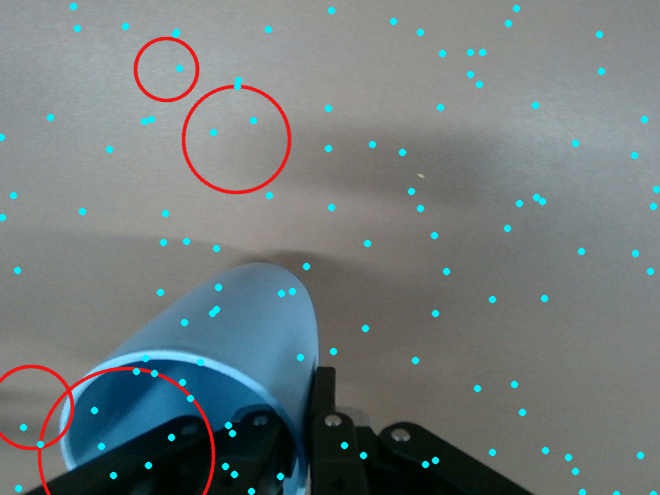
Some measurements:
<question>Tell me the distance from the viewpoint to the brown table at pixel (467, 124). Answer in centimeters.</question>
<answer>About 22.2 cm.</answer>
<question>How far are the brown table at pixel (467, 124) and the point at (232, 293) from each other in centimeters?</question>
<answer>About 15.5 cm.</answer>
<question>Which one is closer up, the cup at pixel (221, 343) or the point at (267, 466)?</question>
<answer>The point at (267, 466).</answer>
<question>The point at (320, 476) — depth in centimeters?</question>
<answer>About 8.7 cm.</answer>
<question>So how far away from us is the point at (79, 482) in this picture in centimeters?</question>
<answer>About 9.0 cm.</answer>
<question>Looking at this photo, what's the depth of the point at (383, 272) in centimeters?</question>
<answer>About 24.3 cm.</answer>
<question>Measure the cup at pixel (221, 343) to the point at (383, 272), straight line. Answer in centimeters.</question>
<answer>About 14.0 cm.</answer>
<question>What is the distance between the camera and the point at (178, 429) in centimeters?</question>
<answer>About 11.1 cm.</answer>
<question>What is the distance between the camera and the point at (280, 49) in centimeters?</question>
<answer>About 20.5 cm.</answer>
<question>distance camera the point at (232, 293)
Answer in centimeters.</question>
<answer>About 15.8 cm.</answer>
